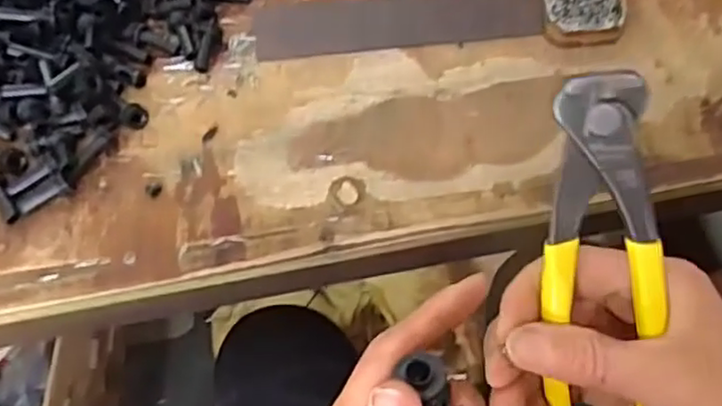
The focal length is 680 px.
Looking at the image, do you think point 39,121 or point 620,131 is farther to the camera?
point 39,121

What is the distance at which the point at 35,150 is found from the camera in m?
0.49

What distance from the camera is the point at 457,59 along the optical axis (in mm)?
518

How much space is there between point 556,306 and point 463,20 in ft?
1.10

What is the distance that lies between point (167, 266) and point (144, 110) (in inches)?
4.94

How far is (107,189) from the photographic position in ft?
1.60

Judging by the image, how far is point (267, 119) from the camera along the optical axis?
1.661ft

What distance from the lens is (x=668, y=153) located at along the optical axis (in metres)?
0.45

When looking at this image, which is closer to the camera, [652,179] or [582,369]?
[582,369]

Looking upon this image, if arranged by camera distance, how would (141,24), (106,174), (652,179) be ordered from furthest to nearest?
(141,24)
(106,174)
(652,179)

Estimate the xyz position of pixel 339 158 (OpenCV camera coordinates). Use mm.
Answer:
(-13, -30, 483)

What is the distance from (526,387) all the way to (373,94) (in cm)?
30.3

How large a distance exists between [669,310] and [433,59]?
32.1 centimetres

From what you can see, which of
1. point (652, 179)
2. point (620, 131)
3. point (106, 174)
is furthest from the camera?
point (106, 174)

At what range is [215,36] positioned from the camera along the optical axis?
543 mm

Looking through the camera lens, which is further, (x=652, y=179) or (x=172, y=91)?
(x=172, y=91)

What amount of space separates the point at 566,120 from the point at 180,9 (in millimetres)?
405

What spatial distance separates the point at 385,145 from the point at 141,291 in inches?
7.38

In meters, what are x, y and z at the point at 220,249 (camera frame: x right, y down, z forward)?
(-0.089, 0.031, 0.456)

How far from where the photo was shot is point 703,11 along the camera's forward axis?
20.05 inches

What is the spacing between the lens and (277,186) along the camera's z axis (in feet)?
1.57

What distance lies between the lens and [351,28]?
1.754 feet

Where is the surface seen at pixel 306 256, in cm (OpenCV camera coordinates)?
(-3.4, 3.6, 45.0)
